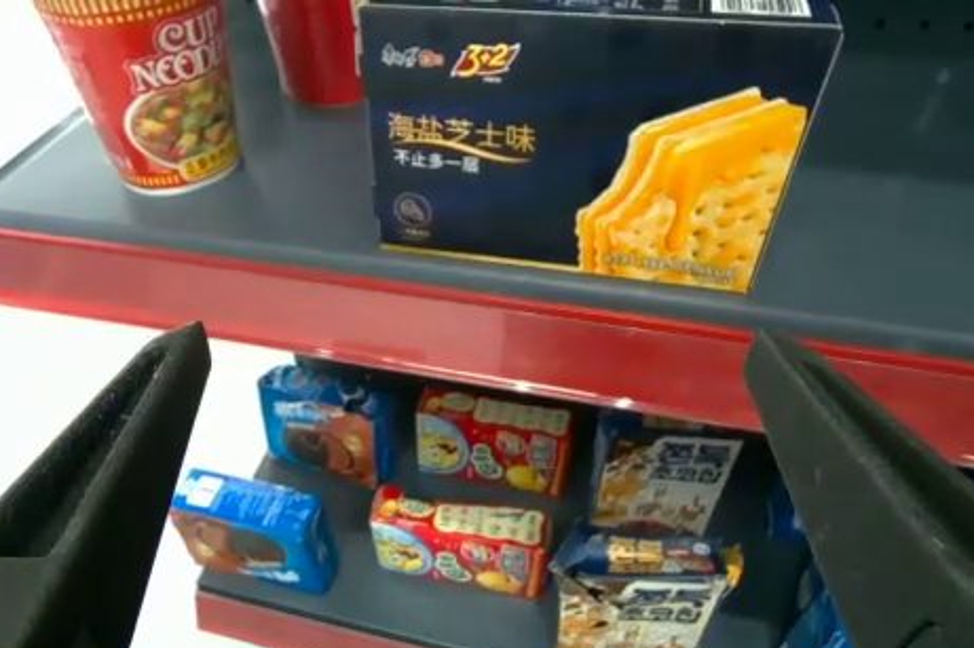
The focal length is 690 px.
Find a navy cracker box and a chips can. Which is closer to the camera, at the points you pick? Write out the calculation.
Navy cracker box: at (588, 123), depth ≈ 24.6 cm
Chips can: at (142, 49), depth ≈ 29.4 cm
Depths: 24.6 < 29.4
Closer to the camera: navy cracker box
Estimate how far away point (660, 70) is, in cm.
22.8
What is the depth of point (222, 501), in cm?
57.8
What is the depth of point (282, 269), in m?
0.308
